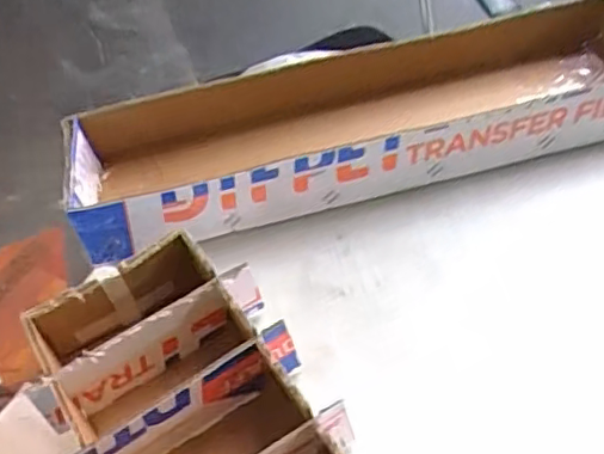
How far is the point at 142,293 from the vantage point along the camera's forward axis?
62.1 centimetres

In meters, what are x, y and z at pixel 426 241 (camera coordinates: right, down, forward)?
(0.123, 0.015, 0.677)

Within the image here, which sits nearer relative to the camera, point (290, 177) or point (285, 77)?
point (290, 177)

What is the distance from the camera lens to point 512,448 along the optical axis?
559 millimetres

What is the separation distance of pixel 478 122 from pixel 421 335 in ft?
0.70

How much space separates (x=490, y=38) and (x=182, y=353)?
0.49m

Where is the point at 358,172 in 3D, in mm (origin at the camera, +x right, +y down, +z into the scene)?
(56, -54, 680)

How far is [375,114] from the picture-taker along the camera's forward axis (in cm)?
82.0

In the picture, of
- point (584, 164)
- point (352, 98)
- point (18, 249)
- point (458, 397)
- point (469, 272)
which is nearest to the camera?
point (458, 397)

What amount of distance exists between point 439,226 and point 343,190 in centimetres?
10.4

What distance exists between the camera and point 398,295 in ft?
2.11

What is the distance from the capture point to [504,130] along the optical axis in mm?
682

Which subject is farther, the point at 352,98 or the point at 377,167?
the point at 352,98

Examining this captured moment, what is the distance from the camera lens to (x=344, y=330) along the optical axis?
0.62m

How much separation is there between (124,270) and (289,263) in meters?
0.16

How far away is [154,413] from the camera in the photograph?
506 millimetres

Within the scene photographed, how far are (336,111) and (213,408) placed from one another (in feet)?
1.32

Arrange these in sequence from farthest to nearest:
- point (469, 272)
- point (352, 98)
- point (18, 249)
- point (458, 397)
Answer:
point (18, 249), point (352, 98), point (469, 272), point (458, 397)

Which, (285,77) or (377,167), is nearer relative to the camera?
(377,167)

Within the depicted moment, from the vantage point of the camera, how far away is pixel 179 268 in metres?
0.62

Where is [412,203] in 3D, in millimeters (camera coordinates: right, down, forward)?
(113, -24, 706)

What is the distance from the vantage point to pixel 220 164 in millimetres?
843

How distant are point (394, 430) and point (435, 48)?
0.43 metres
